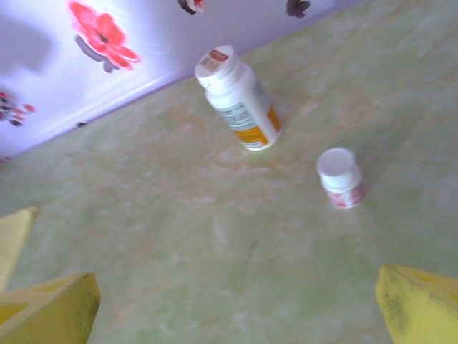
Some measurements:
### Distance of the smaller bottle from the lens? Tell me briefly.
196 mm or so.

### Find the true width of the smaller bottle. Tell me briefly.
I'd put it at 28 mm.

